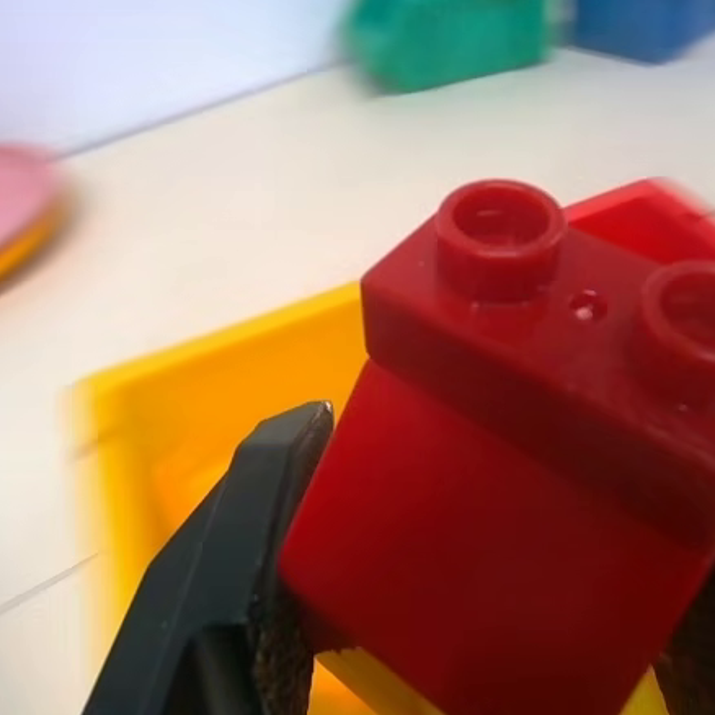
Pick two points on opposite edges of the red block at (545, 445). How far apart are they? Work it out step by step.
True size ≈ 4.9 cm
Edges: (437, 707), (626, 251)
Size in the image = √((626 − 437)² + (707 − 251)²) = 494 px
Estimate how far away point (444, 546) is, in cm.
6.2
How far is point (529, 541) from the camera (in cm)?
6.1
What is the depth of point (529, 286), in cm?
6.3
